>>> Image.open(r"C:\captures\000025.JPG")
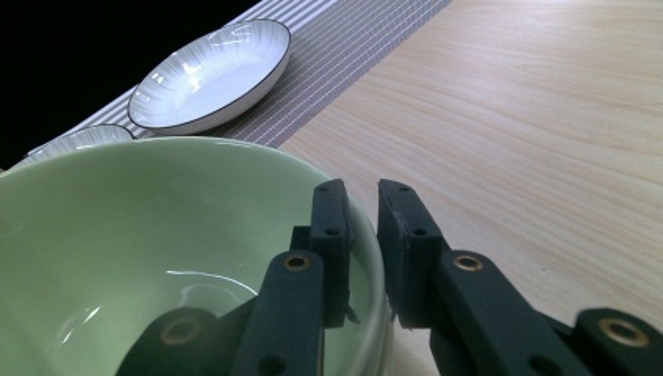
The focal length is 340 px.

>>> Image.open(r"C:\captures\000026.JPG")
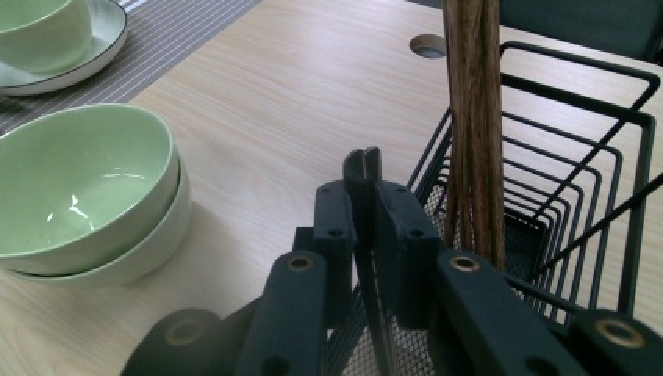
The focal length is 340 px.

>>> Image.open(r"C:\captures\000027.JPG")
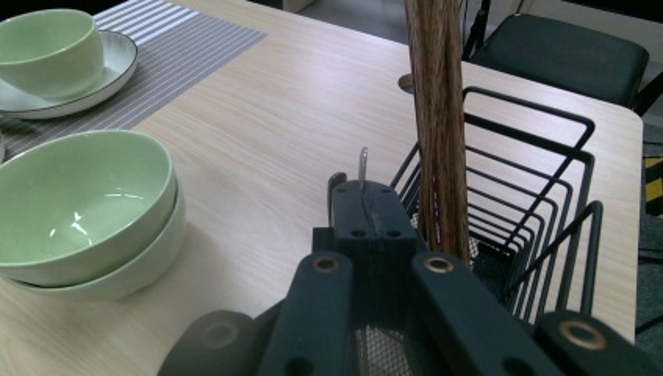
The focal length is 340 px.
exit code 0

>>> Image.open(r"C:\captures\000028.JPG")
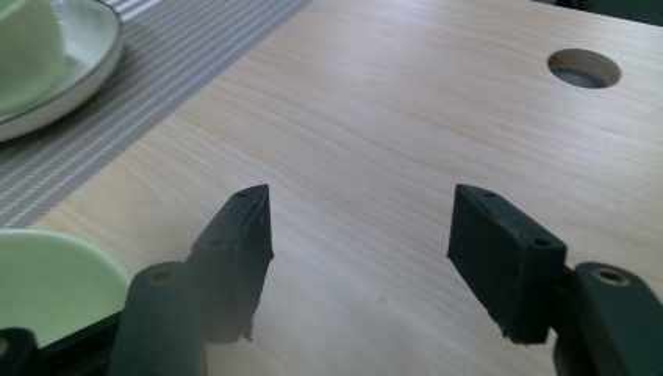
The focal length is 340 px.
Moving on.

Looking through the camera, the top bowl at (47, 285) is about 11.3 centimeters away.
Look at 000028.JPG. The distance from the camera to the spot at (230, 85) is 27.1 centimeters.
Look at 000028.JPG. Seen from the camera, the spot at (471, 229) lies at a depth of 8.9 centimeters.
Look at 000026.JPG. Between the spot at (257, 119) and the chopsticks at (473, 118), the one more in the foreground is the chopsticks at (473, 118).
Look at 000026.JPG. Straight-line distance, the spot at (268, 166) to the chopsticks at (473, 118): 19.2 centimeters.
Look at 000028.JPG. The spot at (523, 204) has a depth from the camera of 19.2 centimeters.
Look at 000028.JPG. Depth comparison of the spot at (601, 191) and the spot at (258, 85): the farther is the spot at (258, 85).
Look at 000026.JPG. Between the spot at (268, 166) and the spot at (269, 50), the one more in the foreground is the spot at (268, 166).
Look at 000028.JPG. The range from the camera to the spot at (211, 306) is 7.3 centimeters.
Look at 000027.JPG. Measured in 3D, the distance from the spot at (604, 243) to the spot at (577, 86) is 69.7 centimeters.
